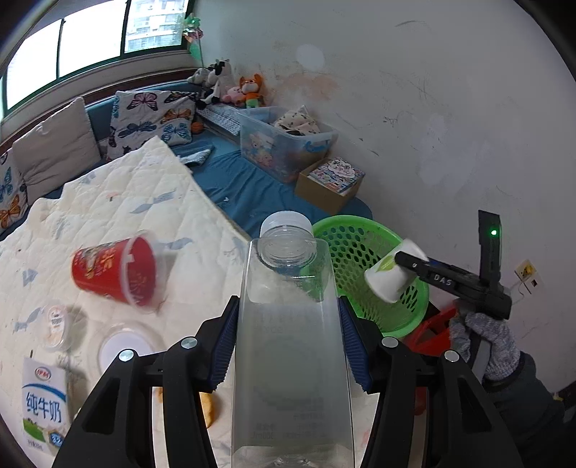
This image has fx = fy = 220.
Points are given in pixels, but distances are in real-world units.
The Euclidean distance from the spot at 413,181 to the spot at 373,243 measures 0.544m.
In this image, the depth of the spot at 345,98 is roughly 0.840m.
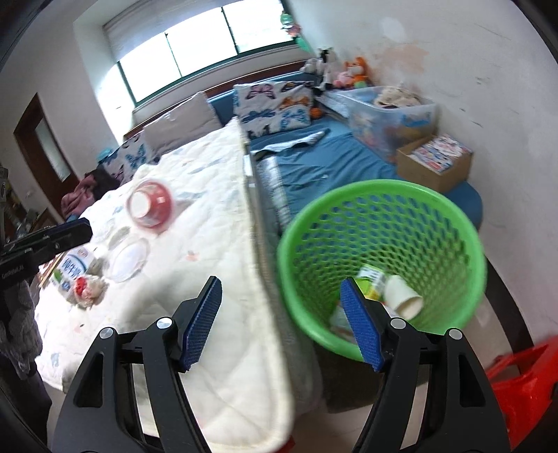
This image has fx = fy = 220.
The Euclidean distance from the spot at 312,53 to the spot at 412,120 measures 1.448m.
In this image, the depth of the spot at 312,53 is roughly 1.478m.
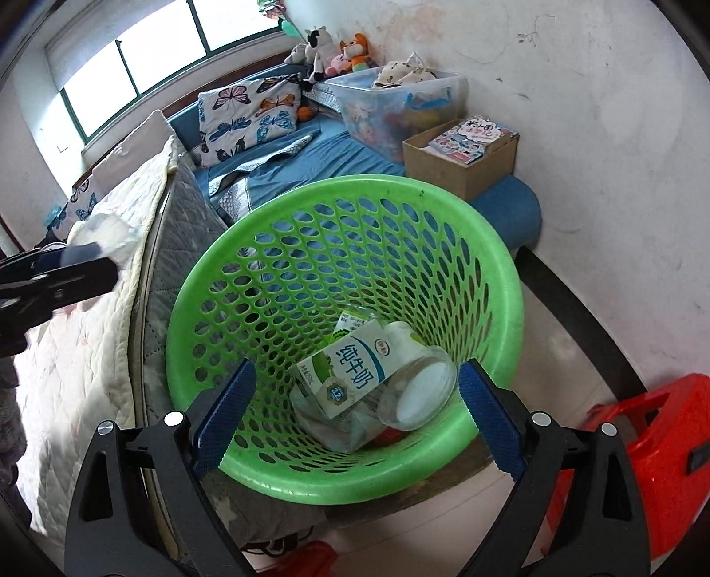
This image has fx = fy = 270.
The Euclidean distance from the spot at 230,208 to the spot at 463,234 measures 0.877m.
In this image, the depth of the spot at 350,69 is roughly 0.987m.
